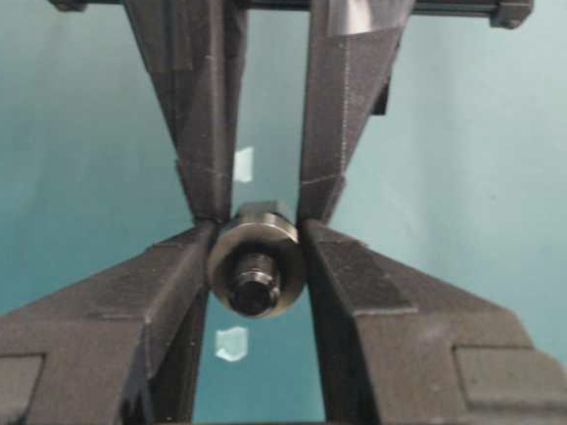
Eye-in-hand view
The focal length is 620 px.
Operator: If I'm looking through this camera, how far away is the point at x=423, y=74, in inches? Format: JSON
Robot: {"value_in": 9.4}
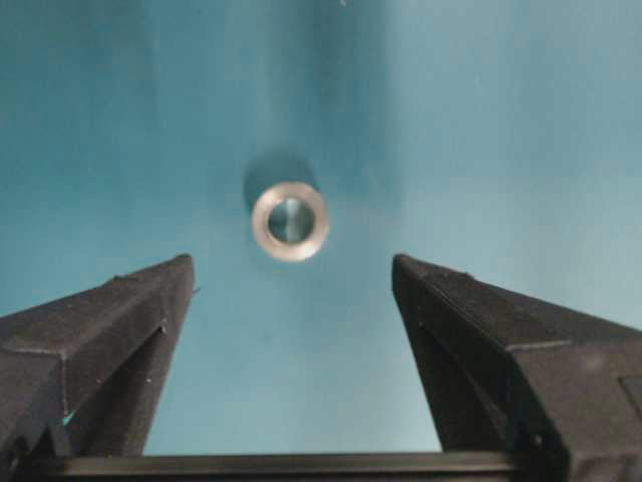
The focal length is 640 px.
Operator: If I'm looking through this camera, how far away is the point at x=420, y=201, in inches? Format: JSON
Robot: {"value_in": 7.9}
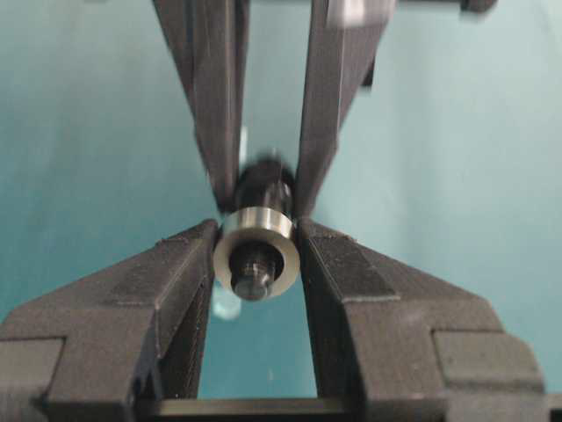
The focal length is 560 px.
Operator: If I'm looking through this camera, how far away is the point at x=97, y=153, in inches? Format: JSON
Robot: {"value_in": 8.5}
